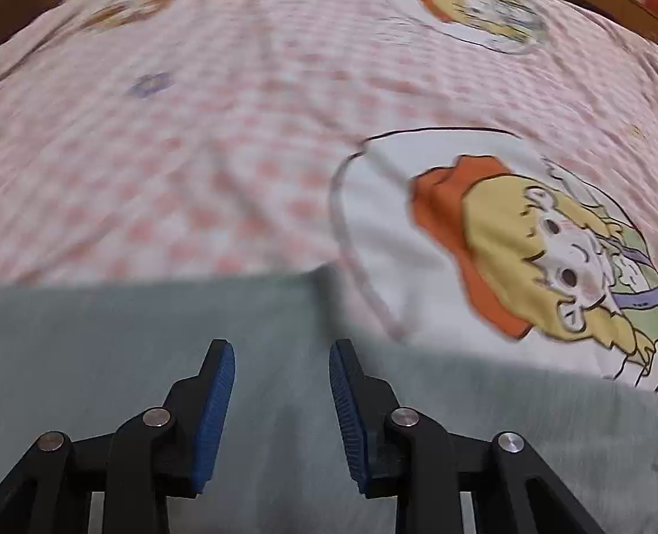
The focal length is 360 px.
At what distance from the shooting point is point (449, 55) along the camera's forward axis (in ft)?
1.465

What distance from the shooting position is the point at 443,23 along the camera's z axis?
512mm

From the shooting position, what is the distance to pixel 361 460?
2.88 inches

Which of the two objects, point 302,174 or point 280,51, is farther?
point 280,51

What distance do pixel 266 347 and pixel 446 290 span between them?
11.6 centimetres

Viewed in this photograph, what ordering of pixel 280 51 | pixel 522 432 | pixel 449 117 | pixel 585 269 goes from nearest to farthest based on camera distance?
pixel 522 432
pixel 585 269
pixel 449 117
pixel 280 51

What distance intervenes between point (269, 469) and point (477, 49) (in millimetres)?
628

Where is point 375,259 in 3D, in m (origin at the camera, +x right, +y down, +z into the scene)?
(0.030, -0.005, 0.230)

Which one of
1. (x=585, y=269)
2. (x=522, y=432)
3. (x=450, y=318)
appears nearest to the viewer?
(x=522, y=432)

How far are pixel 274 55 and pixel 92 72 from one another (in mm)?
264

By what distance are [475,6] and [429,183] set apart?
546 millimetres

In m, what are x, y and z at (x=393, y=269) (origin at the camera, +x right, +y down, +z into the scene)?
(0.041, 0.002, 0.226)

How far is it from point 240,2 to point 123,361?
2.091 ft

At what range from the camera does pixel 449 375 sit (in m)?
0.178

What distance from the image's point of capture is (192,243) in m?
0.226

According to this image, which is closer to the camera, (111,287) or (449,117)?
(111,287)

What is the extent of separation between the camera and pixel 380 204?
0.261 meters

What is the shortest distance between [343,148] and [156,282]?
0.192m

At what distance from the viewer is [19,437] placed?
13.0cm

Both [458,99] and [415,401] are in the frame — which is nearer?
[415,401]

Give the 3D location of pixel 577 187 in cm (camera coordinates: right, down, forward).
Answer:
(25.8, -7.7, 29.7)

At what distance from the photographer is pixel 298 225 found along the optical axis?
0.785 feet

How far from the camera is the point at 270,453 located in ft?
0.499
